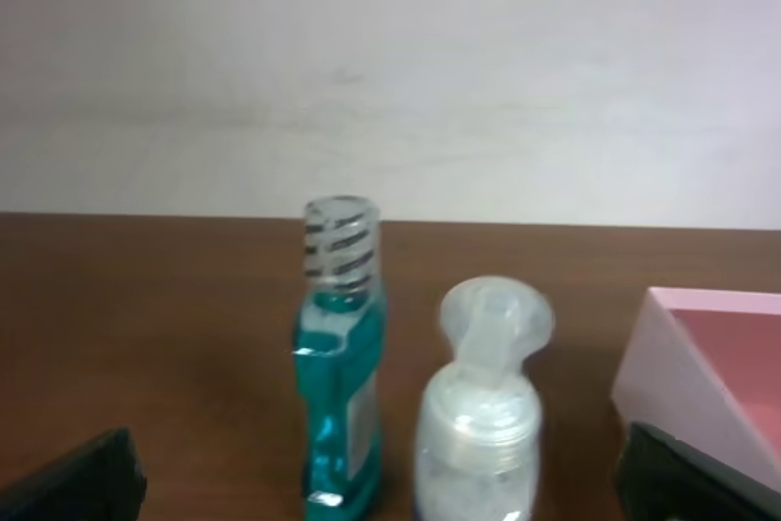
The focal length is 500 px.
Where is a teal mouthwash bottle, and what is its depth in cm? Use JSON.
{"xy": [340, 329], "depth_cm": 20.0}
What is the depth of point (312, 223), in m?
0.196
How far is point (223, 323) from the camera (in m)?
0.428
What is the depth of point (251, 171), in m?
0.597
